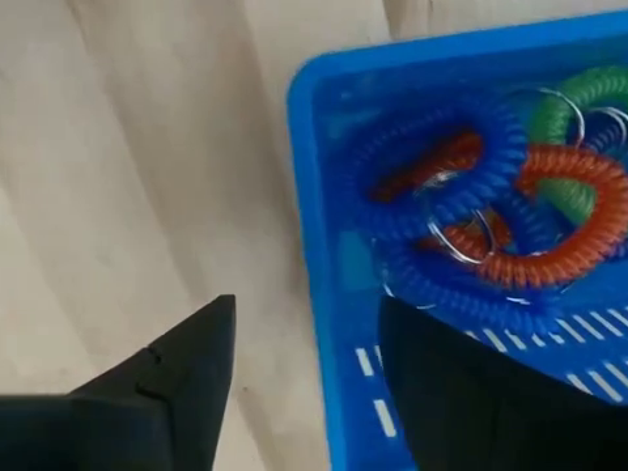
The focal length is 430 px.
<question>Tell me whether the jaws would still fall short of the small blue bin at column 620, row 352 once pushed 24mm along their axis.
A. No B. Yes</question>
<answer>B.</answer>
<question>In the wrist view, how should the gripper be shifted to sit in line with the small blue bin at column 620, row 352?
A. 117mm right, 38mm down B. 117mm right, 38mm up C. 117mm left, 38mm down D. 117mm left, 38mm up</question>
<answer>A.</answer>
